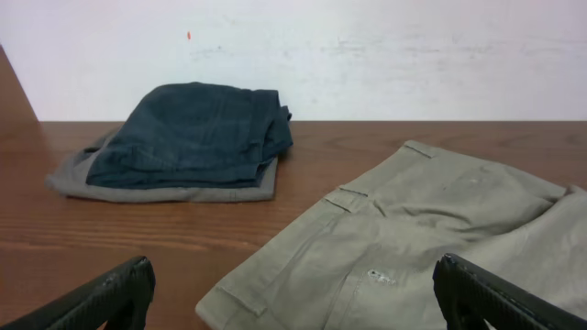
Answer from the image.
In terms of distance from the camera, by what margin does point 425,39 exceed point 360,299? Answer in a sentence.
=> The front-to-back separation from point 360,299 back to point 425,39 is 29.8 cm.
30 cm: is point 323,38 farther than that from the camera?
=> Yes
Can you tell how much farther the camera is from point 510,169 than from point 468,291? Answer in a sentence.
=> Compared with point 468,291, point 510,169 is farther from the lens by 35.0 cm.
